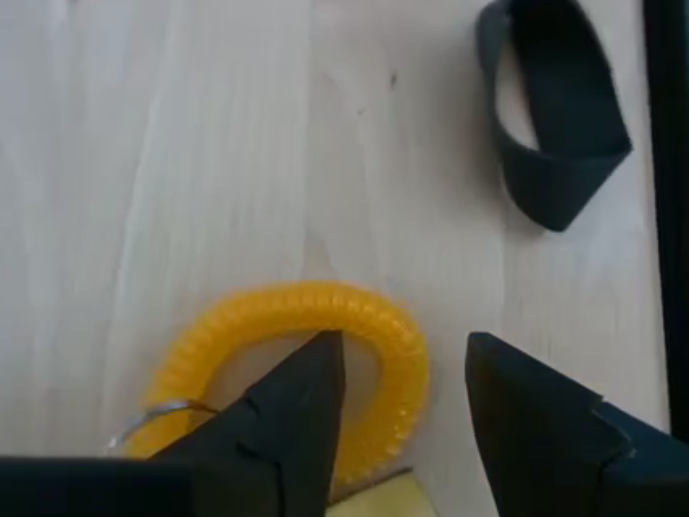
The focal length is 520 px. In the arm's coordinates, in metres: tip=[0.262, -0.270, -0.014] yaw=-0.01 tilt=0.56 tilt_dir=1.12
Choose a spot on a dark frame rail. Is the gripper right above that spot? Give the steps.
Dark frame rail: at (686, 212)
Spot straight below the gripper: (401, 356)
Offset right in the picture ≈ 0.068 m
Offset up in the picture ≈ 0.033 m
Picture right, in the arm's axes = (cos(yaw), sin(yaw)) = (cos(-0.01), sin(-0.01)) = (1.000, -0.010)
Picture up, in the arm's axes = (-sin(yaw), cos(yaw)) = (0.010, 1.000)
Move = offset right × picture right + offset up × picture up = 0.068 × (1.000, -0.010) + 0.033 × (0.010, 1.000) = (0.068, 0.032) m
Goal = tip + move = (0.262, -0.270) + (0.068, 0.032) = (0.330, -0.238) m
Length of the move = √(0.068² + 0.032²) = 0.075 m
Lined up (within 0.02 m)? 0.075 ≥ 0.02, so no
